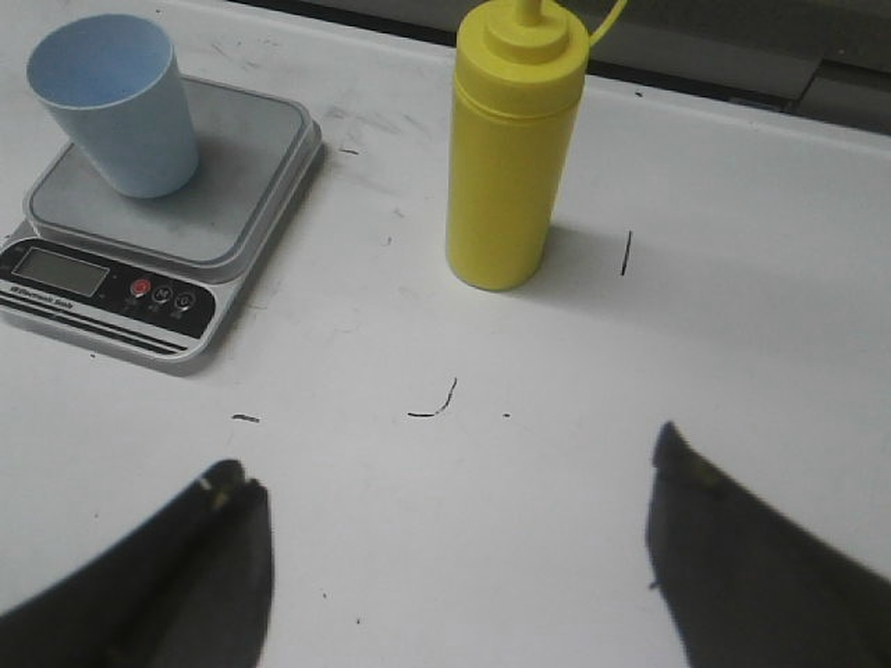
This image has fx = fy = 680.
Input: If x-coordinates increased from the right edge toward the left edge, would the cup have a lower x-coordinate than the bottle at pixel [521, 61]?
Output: No.
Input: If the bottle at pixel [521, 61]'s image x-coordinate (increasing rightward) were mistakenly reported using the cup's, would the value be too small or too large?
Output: Too small.
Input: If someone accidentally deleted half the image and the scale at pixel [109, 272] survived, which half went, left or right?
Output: Right.
